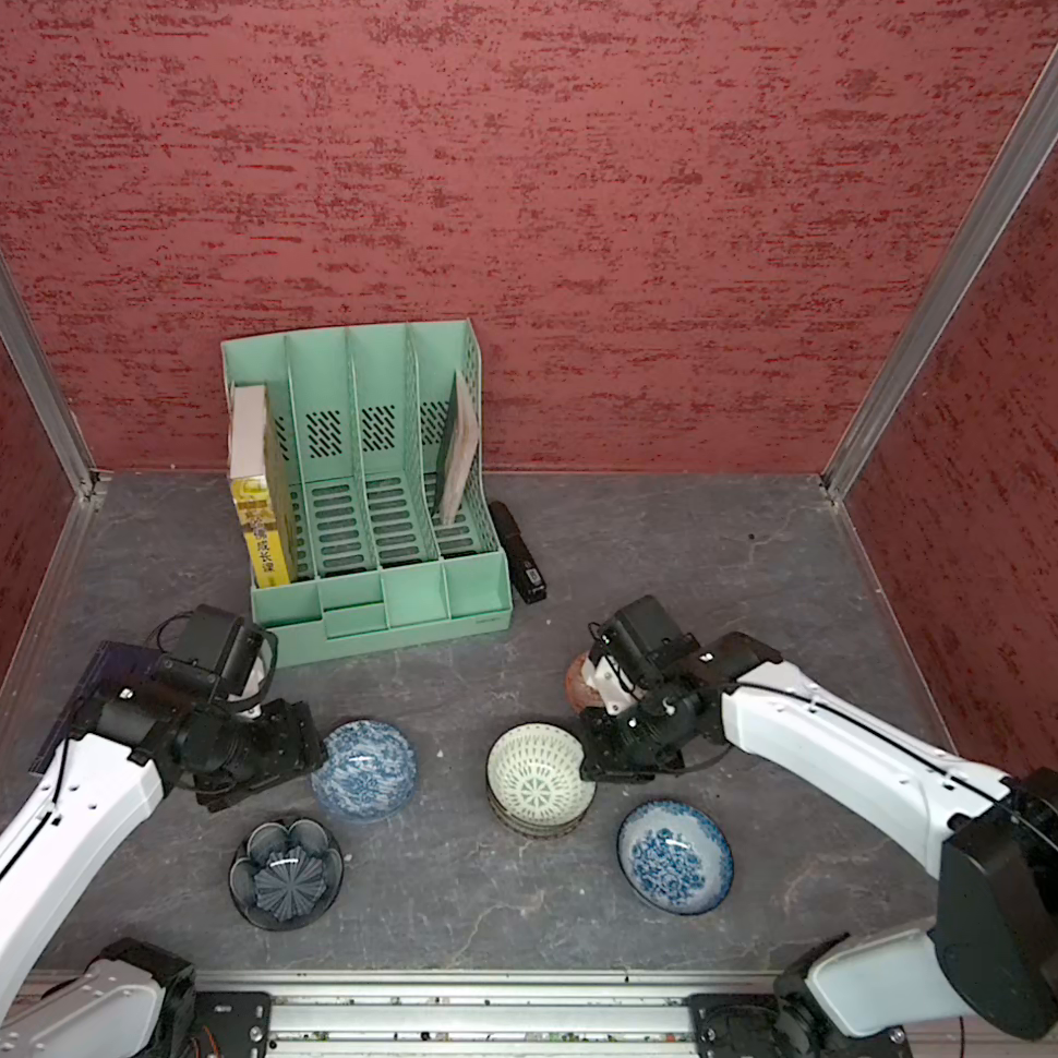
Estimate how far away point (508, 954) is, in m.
0.81
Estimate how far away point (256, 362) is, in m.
1.04
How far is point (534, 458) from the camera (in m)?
1.25
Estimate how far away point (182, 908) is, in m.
0.83
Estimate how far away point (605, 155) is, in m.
0.88
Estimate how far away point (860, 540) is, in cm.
122.3
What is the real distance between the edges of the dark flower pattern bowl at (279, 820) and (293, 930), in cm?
10.8
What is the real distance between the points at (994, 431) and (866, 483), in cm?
27.5
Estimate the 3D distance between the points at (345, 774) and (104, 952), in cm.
31.2
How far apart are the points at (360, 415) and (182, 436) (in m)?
0.29
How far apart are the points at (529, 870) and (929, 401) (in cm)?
81.1
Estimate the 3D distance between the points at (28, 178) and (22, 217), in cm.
5.6
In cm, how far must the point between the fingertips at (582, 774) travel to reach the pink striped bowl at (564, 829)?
6.2
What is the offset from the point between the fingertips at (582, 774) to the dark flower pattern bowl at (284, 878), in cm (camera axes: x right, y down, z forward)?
-31.9, 10.7, -1.1
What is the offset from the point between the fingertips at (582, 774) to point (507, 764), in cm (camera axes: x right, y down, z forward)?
-7.9, -0.6, 2.3
